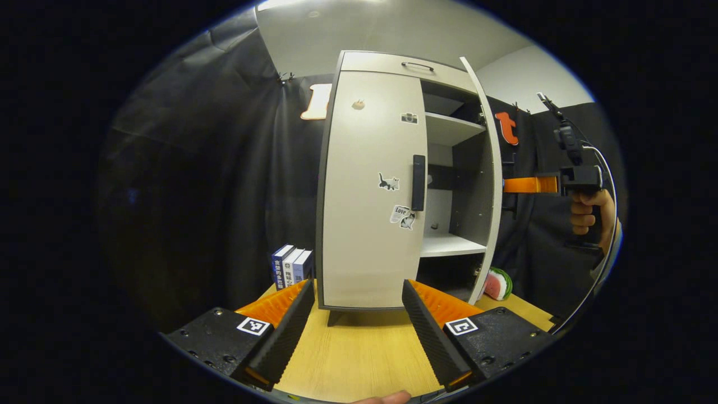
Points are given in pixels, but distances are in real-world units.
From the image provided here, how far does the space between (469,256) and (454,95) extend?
2.146 ft

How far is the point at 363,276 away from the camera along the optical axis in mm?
427

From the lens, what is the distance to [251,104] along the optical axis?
0.536 meters

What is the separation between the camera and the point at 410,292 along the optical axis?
0.124 meters

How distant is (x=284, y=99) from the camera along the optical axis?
0.793 meters

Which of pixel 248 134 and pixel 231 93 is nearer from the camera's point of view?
pixel 231 93

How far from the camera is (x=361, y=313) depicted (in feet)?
1.792

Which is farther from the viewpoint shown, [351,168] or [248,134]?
[248,134]

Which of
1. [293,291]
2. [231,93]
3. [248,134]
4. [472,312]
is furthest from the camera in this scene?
[248,134]

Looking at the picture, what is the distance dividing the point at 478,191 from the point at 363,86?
519 millimetres

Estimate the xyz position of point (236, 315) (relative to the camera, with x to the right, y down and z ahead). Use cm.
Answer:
(-6.8, 7.0, 6.3)

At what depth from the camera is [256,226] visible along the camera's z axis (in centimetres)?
73.9

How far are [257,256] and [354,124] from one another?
0.772m

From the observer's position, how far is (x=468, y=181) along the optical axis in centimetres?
56.9

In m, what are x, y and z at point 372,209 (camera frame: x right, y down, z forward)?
(0.033, 0.012, 0.412)

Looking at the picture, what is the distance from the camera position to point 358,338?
0.411 m

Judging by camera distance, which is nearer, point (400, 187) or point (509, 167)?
point (400, 187)

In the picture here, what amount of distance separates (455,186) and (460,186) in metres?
0.038

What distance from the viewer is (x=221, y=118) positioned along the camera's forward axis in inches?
15.41

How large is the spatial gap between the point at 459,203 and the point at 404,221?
371 mm

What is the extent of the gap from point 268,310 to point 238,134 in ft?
2.321

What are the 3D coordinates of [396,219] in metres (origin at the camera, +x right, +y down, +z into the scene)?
(0.091, 0.039, 0.415)

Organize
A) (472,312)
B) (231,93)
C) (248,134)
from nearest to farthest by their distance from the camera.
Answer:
(472,312) → (231,93) → (248,134)
